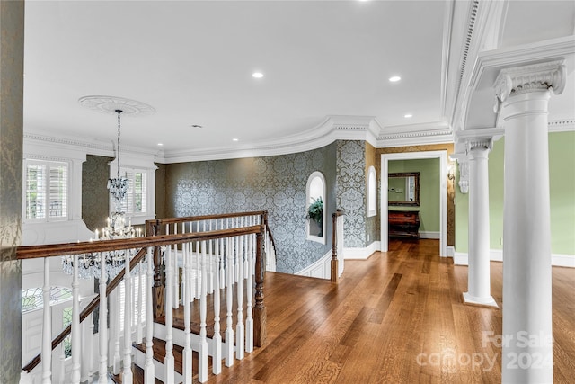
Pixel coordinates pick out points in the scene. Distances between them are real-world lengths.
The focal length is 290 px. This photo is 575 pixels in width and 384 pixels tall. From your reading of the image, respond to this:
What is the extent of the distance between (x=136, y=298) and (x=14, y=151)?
11.3ft

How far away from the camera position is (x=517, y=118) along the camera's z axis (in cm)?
167

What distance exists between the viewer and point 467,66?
2404 millimetres

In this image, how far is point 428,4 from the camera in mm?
2168

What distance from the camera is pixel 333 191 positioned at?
5629 mm

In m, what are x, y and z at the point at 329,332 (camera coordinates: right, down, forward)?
(0.40, 1.33, 2.74)

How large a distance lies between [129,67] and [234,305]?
294 centimetres

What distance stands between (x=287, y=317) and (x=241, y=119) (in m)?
3.63

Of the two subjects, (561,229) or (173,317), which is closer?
(173,317)

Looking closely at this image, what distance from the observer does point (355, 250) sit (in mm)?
5582

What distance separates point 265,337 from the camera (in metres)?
2.54

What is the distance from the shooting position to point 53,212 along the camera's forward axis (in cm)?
635

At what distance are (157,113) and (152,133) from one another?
172 cm

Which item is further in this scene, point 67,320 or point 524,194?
point 67,320

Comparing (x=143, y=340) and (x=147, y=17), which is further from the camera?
(x=143, y=340)

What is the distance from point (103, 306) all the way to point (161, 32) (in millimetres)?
2239

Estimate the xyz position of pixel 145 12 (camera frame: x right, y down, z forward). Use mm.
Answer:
(-1110, -1401, 2248)

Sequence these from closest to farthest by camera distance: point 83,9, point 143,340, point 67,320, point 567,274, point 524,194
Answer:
point 524,194 < point 83,9 < point 143,340 < point 567,274 < point 67,320

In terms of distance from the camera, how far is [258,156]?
301 inches

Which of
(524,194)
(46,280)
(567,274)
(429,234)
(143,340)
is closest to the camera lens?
(46,280)

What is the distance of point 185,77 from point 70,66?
1.17 meters

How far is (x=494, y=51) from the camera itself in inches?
62.3

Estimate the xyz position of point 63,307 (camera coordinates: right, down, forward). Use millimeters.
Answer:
(-4067, 2086, 5230)
